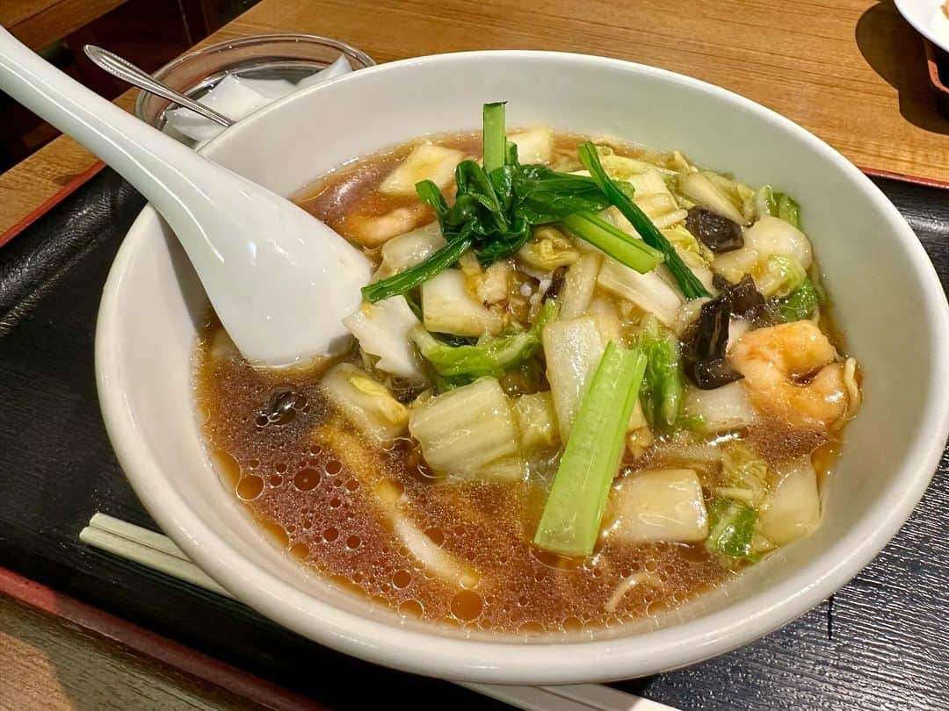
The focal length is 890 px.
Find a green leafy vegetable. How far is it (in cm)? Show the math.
Location: (494, 208)
Edges: (363, 289), (583, 175)
Size in pixels = √((583 - 363)² + (289 - 175)²) = 248 px
True size ≈ 7.2 cm
Distance = focal length · true size / size in pixels = 890 · 7.2 / 248 = 25.8 cm
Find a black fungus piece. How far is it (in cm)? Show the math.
Location: (710, 347)
Edges: (707, 389), (715, 298)
Size in pixels = √((715 - 707)² + (389 - 298)²) = 91 px
True size ≈ 2.5 cm
Distance = focal length · true size / size in pixels = 890 · 2.5 / 91 = 24.5 cm
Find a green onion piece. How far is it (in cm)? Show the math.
Location: (592, 456)
Edges: (558, 553), (626, 350)
Size in pixels = √((626 - 558)² + (553 - 350)²) = 214 px
True size ≈ 5.2 cm
Distance = focal length · true size / size in pixels = 890 · 5.2 / 214 = 21.6 cm
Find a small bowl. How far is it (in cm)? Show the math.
Location: (247, 67)
Edges: (139, 93), (368, 55)
Size in pixels = √((368 - 139)² + (93 - 55)²) = 232 px
True size ≈ 10.7 cm
Distance = focal length · true size / size in pixels = 890 · 10.7 / 232 = 41.0 cm
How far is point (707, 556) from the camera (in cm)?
22.1
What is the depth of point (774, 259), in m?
0.269
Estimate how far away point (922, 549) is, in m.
0.247
